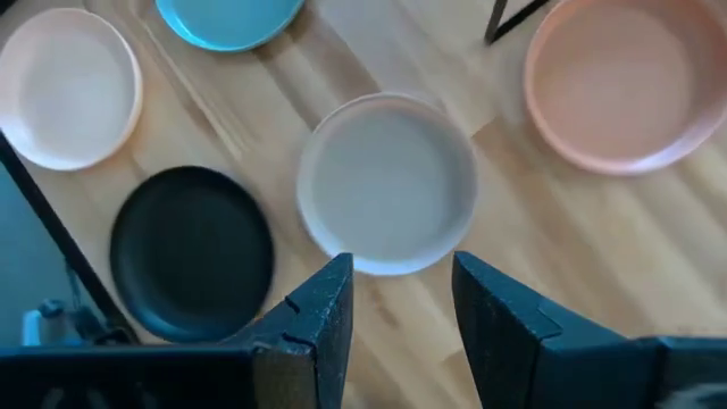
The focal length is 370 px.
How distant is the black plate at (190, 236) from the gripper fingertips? The gap is 38.3 cm.
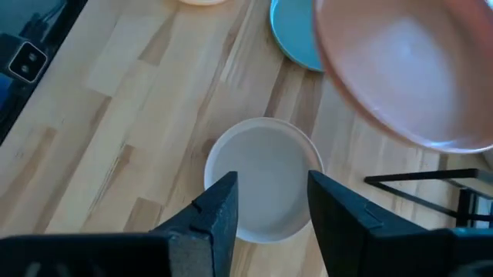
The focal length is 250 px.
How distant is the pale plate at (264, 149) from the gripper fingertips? The gap is 29.1 cm.
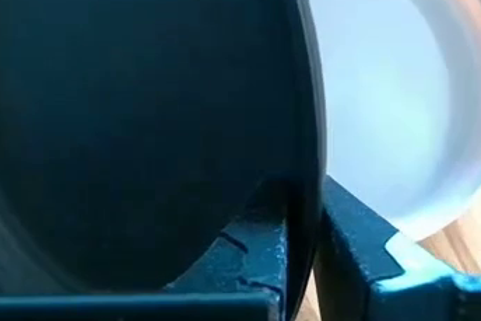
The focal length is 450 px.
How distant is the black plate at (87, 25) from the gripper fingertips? The gap is 7.8 cm.
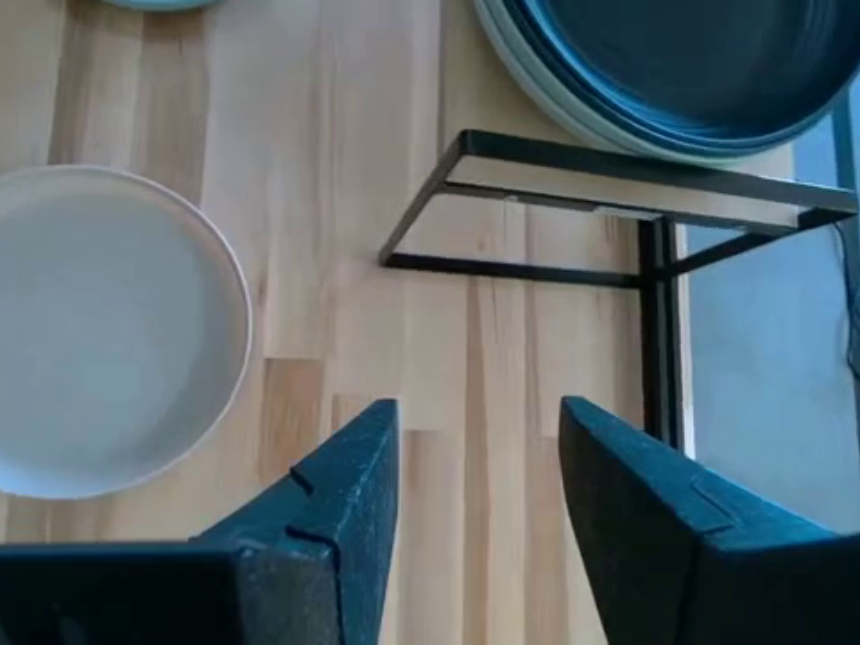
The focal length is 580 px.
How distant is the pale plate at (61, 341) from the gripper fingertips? The gap is 31.7 cm.
